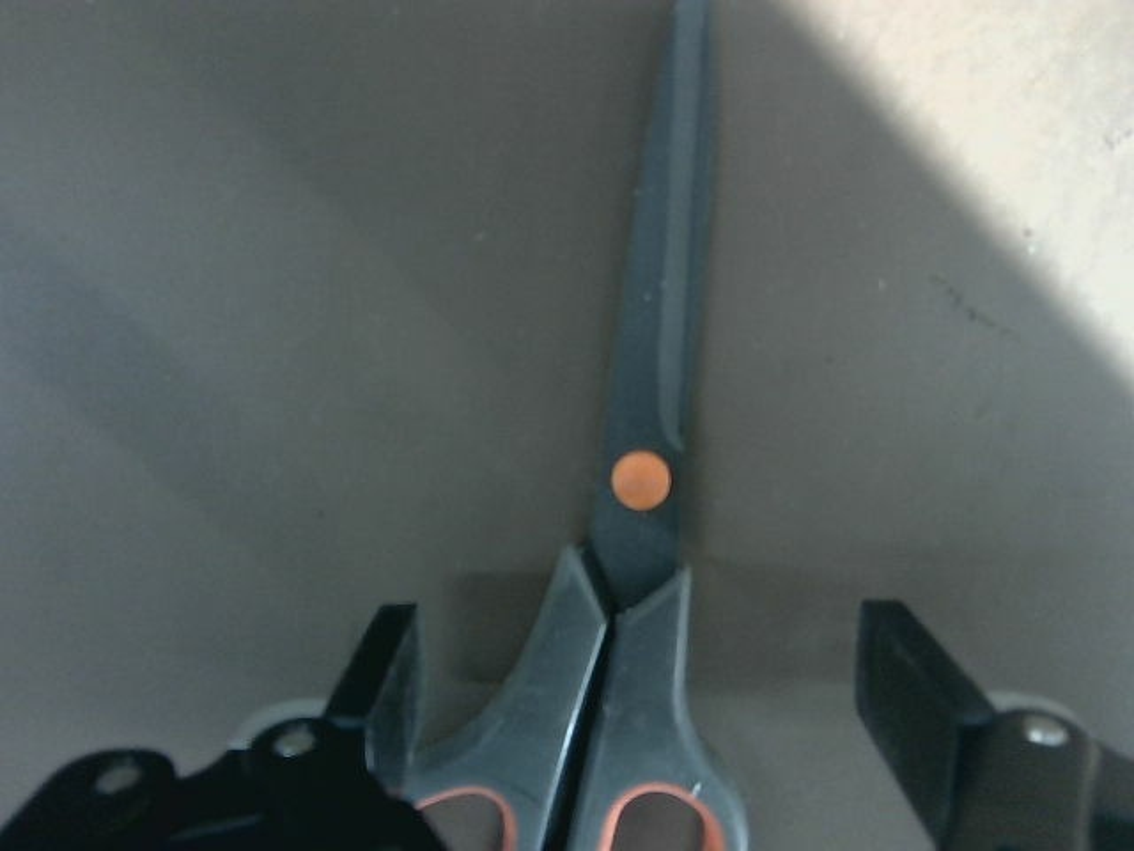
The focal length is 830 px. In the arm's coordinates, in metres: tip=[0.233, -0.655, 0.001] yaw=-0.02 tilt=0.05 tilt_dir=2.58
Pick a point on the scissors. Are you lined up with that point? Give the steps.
Scissors: at (635, 515)
Spot straight below the gripper: (641, 624)
Error right in the picture ≈ 0.000 m
Error up in the picture ≈ 0.024 m
Picture right, in the arm's axes = (cos(yaw), sin(yaw)) = (cos(-0.02), sin(-0.02)) = (1.000, -0.020)
Picture up, in the arm's axes = (-sin(yaw), cos(yaw)) = (0.020, 1.000)
Move = error right * picture right + error up * picture up = 0.000 * (1.000, -0.020) + 0.024 * (0.020, 1.000) = (0.000, 0.024) m
New position = tip + move = (0.233, -0.655) + (0.000, 0.024) = (0.233, -0.631) m
Length of the move = sqrt(0.000^2 + 0.024^2) = 0.024 m
Lined up (within 0.02 m)? 0.024 >= 0.02, so no
